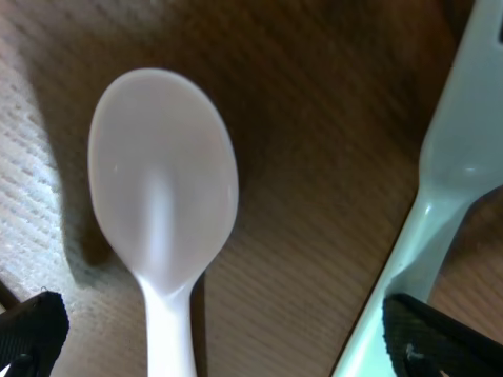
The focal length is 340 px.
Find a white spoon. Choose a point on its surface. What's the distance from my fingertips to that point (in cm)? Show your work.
Where the fingertips would meet: at (217, 311), depth ≈ 9.5 cm
White spoon: at (162, 164), depth ≈ 8.2 cm
Ahead = object depth - fingertip depth = 8.2 - 9.5 = -1.3 cm
Right of the fingertips ≈ -1.3 cm
Down from the fingertips ≈ -4.0 cm
Distance = √(ahead² + right² + down²) = √((-1.3)² + (-1.3)² + (-4.0)²) = 4.4 cm
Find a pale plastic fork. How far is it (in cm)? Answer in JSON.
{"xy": [489, 136], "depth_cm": 6.9}
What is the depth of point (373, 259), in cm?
9.7
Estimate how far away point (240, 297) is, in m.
0.106
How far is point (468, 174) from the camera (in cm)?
7.6
